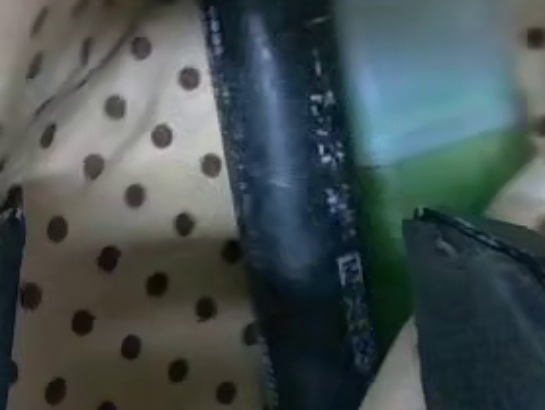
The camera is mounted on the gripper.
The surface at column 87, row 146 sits 11 cm from the camera.
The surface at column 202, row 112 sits 12 cm from the camera.
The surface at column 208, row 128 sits 12 cm from the camera.
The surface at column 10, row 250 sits 9 cm from the camera.
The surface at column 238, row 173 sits 12 cm from the camera.
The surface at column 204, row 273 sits 12 cm from the camera.
